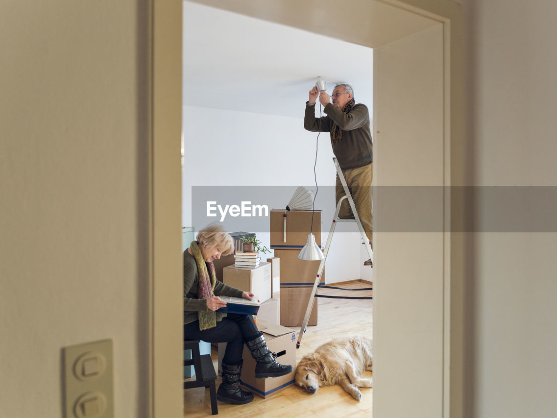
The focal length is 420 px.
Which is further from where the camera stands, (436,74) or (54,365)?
(436,74)

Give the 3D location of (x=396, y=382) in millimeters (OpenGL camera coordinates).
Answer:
(389, -573, -1364)

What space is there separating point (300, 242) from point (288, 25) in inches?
129

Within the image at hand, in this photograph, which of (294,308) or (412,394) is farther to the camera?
(294,308)

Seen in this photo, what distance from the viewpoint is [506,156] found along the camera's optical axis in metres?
1.17

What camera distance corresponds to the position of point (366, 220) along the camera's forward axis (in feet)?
10.6

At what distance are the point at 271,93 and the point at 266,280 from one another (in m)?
1.94

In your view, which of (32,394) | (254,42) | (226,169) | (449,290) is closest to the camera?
(32,394)

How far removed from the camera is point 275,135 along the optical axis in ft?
18.7

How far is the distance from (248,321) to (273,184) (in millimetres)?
3110

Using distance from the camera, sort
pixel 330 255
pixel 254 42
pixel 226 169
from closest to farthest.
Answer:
pixel 254 42 → pixel 226 169 → pixel 330 255

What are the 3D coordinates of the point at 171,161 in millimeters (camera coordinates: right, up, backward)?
(-189, 83, -736)

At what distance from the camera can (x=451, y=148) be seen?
3.95 ft

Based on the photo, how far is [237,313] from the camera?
9.28 ft

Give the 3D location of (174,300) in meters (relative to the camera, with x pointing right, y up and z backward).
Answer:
(-0.19, -0.16, -0.74)

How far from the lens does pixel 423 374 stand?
127 cm

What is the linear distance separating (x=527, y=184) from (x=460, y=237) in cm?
23

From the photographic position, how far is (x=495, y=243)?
121 centimetres

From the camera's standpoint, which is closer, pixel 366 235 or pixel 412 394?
pixel 412 394

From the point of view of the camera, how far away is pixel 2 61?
62 cm

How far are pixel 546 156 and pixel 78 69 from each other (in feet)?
3.64

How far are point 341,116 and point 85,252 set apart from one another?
2.49 m

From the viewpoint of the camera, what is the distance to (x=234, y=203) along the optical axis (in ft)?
17.5
